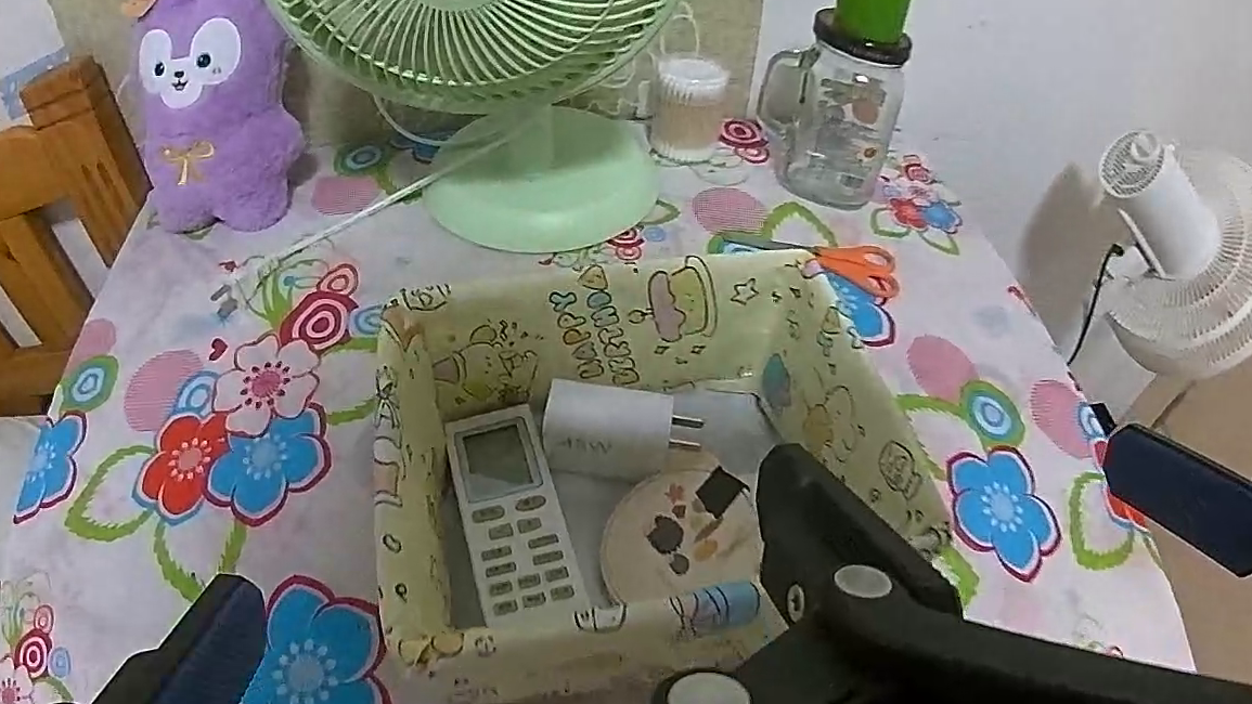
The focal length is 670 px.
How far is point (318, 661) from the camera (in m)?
0.28
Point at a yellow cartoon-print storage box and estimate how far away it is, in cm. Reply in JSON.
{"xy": [467, 351], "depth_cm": 30.1}
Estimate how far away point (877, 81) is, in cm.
37.4
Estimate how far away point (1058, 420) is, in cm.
33.4
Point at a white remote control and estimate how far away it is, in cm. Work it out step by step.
Pixel: (510, 512)
Endpoints: (464, 527), (559, 505)
Span in the image = √((559 - 464)² + (527 - 505)²) = 98 px
Actual span ≈ 4.3 cm
Depth = focal length · actual span / span in the image = 670 · 4.3 / 98 = 29.4 cm
